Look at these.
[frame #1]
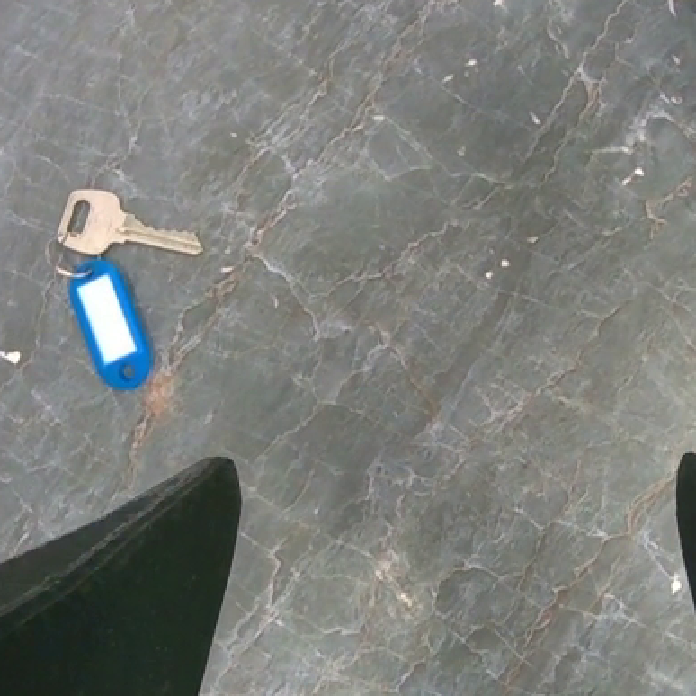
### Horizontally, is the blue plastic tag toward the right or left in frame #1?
left

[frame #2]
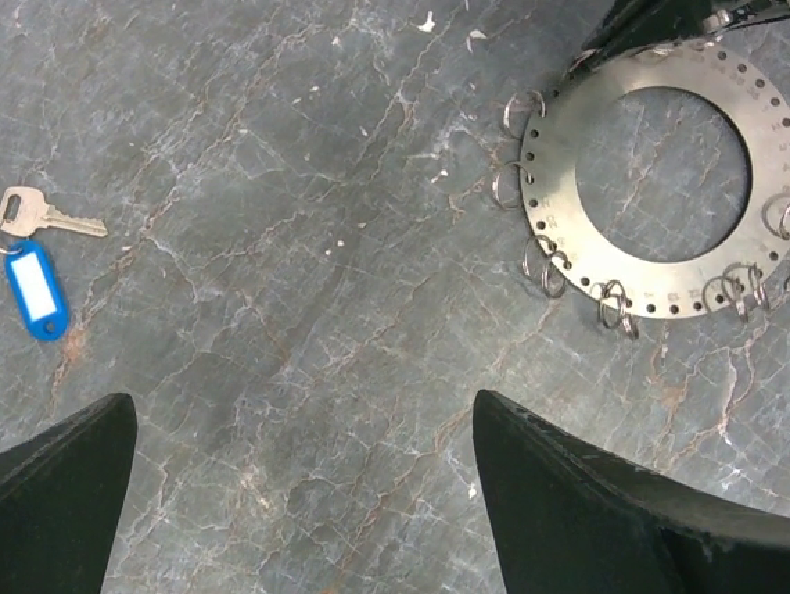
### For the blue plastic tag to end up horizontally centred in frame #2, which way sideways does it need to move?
right

